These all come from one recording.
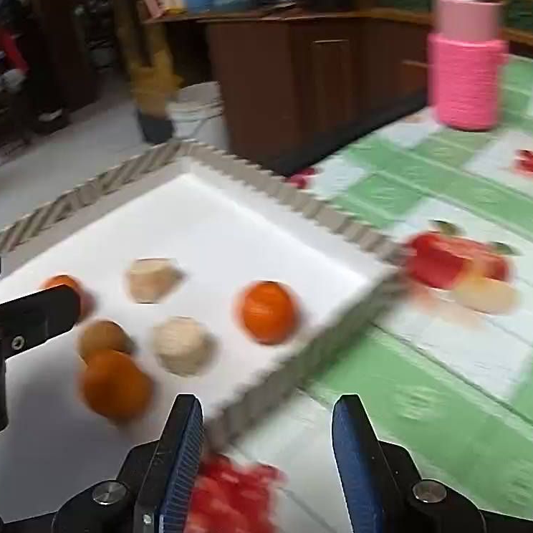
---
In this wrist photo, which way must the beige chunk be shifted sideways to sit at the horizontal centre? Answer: right
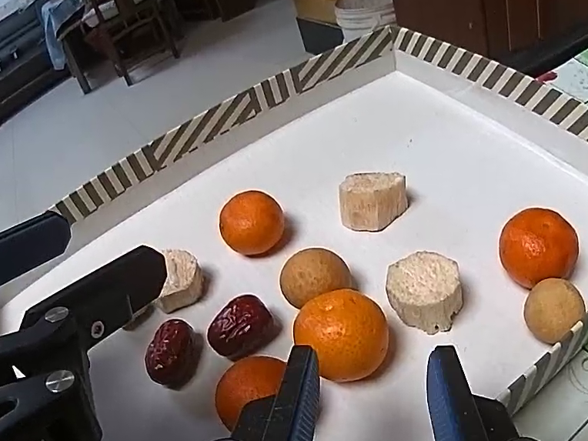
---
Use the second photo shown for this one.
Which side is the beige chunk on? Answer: right
